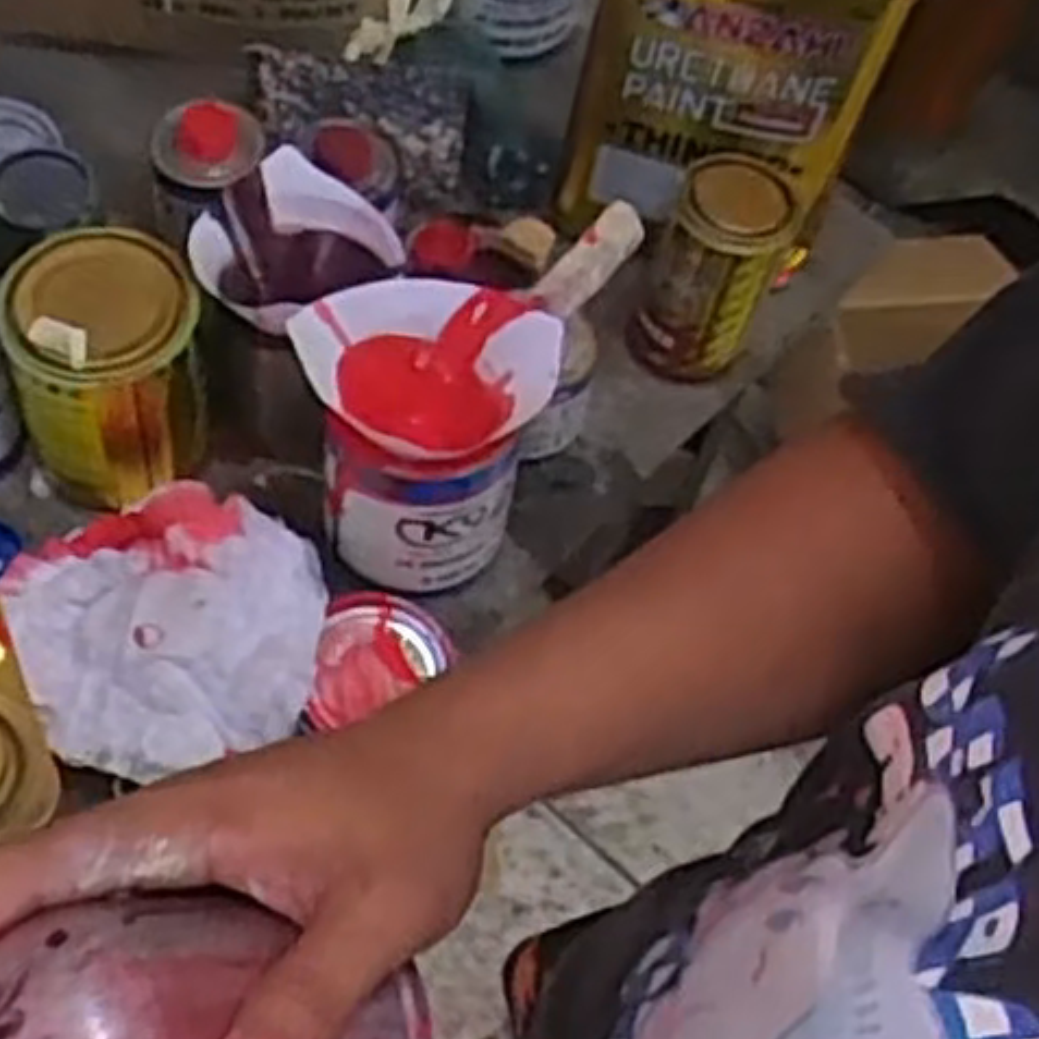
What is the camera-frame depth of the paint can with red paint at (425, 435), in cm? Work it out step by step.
Opposite edges: (425, 277), (425, 596)
Actual size across the line of sight ≈ 17.2 cm
Apparent size = 596 - 277 = 319 px
Focal length ≈ 1500 px
Depth = focal length × actual size / apparent size = 1500 × 17.2 / 319 = 80.9 cm
